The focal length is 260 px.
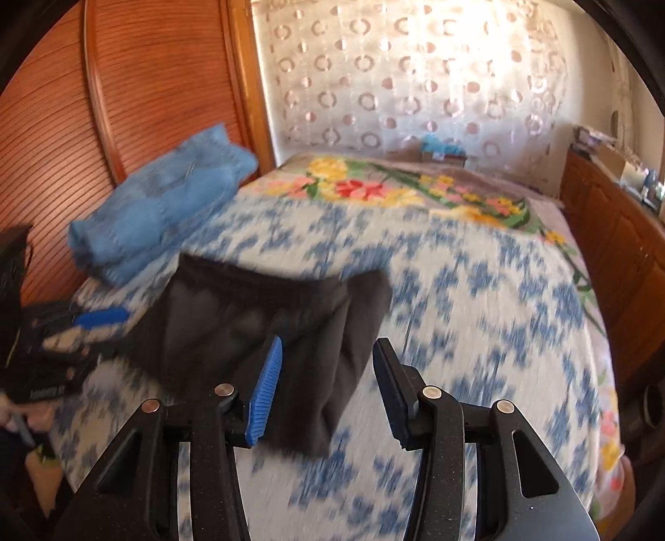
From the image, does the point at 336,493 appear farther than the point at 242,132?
No

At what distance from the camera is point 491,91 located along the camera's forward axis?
3.686 feet

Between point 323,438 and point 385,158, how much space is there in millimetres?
2039

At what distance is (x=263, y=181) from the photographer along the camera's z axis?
1.118 m

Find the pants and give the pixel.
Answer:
(249, 316)

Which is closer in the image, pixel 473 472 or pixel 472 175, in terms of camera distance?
pixel 473 472

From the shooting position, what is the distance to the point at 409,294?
0.219 metres

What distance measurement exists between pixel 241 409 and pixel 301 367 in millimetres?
87

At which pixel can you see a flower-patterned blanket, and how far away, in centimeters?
(374,187), 102.6 centimeters

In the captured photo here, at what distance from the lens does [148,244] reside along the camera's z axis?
255 millimetres

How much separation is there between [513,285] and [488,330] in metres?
0.069

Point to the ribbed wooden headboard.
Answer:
(137, 96)

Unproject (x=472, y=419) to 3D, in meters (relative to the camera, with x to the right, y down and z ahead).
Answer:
(0.048, 0.047, 0.064)

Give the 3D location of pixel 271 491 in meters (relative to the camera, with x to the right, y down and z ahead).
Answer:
(-0.034, 0.132, 0.113)

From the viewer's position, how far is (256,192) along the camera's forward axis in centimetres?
101.5

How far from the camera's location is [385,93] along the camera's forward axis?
1479 millimetres

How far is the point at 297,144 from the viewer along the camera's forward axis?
203.8 cm

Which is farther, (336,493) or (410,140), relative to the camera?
(410,140)

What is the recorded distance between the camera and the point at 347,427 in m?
0.143

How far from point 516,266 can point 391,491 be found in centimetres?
24.7
